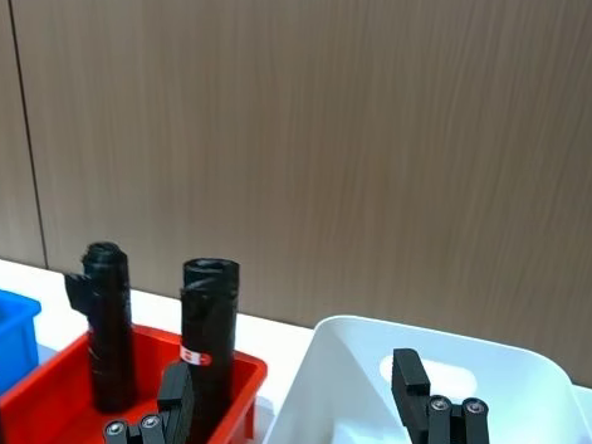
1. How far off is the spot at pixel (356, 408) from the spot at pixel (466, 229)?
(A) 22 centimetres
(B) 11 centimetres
(A) 22 centimetres
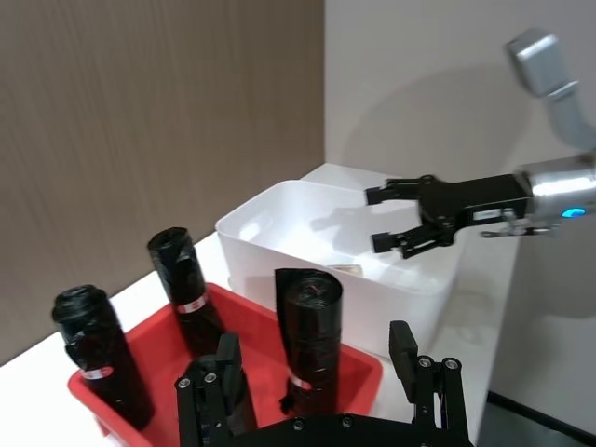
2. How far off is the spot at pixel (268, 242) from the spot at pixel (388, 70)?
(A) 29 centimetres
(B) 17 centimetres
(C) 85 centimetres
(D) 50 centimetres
(D) 50 centimetres
